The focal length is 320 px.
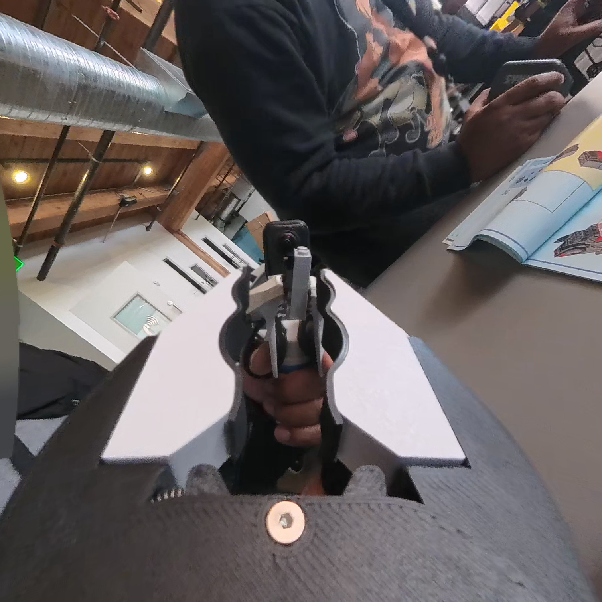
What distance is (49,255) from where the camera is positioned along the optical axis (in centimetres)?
358.0

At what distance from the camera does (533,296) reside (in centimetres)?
24.8

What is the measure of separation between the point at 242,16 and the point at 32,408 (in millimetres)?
512

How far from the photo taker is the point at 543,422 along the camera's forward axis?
17.9 centimetres

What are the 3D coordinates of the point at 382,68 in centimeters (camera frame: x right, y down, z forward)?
(13.1, -37.6, 52.8)

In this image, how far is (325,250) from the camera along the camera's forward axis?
2.037 feet

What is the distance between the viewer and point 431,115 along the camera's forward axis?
0.554 metres

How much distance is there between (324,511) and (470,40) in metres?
0.819

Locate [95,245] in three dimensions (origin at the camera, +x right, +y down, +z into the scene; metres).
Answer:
(-3.147, -0.847, 4.754)

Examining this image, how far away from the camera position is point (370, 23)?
0.519 meters

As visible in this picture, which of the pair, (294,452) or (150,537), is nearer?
(150,537)

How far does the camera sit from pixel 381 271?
24.14 inches

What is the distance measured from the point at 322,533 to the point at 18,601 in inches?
1.72

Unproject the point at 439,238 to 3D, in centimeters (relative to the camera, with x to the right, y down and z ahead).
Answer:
(19.5, -8.9, 46.6)

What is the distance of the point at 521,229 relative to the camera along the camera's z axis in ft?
0.896

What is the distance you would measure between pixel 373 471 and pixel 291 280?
10.8 cm

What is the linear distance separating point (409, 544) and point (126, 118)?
10.224 feet

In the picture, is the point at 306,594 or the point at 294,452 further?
the point at 294,452

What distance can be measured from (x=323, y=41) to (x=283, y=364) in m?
0.494

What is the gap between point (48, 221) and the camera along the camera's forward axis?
3.570 metres
